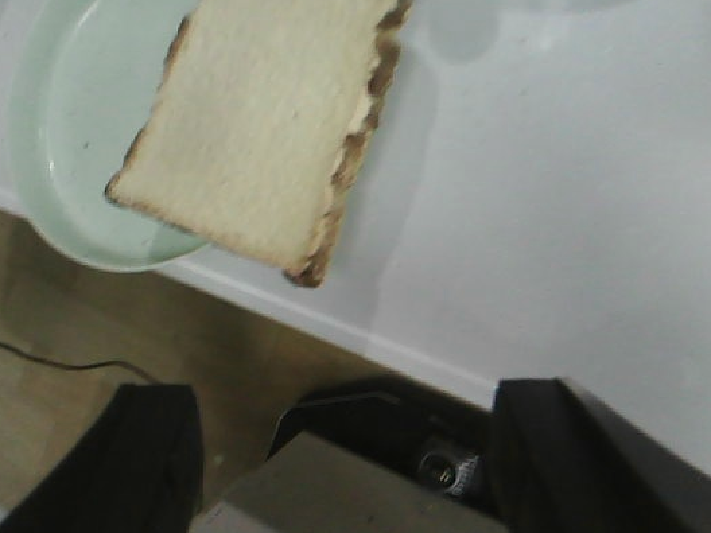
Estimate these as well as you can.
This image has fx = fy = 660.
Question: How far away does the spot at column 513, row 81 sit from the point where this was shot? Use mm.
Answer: 268 mm

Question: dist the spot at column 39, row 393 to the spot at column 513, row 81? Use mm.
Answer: 1473 mm

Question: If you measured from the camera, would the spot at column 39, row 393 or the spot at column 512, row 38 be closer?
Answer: The spot at column 512, row 38

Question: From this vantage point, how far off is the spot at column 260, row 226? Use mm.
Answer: 254 mm

